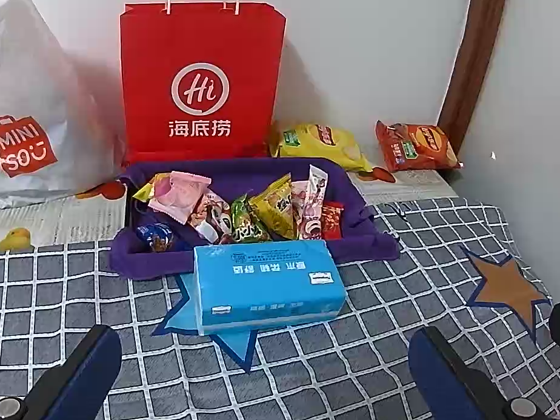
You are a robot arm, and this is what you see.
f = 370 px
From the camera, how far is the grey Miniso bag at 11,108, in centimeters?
Approximately 38.9 cm

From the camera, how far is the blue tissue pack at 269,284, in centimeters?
Approximately 37.8 cm

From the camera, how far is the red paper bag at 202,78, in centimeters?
Approximately 49.8 cm

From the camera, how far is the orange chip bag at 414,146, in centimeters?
Approximately 70.9 cm

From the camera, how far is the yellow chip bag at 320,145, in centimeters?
Approximately 64.9 cm

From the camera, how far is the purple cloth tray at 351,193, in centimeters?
Approximately 55.7 cm

